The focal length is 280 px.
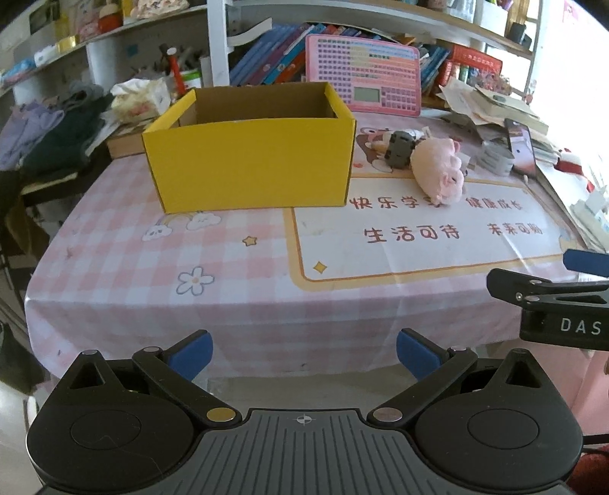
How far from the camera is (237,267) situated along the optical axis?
287 millimetres

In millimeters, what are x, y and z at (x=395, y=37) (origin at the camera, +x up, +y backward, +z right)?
(647, -598, 257)

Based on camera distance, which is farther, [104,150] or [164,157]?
[104,150]

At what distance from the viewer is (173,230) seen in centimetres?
32.2

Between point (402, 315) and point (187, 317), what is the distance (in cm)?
21.7

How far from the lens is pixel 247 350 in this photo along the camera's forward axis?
0.967ft

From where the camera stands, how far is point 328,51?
1.890 ft

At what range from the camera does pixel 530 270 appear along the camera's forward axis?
0.976 ft

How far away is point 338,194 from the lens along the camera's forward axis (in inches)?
13.62

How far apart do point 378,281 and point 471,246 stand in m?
0.15

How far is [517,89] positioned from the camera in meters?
0.61

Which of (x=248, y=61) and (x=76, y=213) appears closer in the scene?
(x=76, y=213)

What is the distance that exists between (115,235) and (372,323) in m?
0.34

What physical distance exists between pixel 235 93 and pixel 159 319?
1.247 feet

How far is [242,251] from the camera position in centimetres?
30.2

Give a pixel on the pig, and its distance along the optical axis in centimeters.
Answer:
[441,169], 34.8 centimeters

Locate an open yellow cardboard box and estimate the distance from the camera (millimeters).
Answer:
[251,160], 302 millimeters

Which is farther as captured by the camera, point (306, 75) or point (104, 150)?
point (306, 75)

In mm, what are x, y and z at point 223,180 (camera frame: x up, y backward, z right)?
(98, -318, -96)
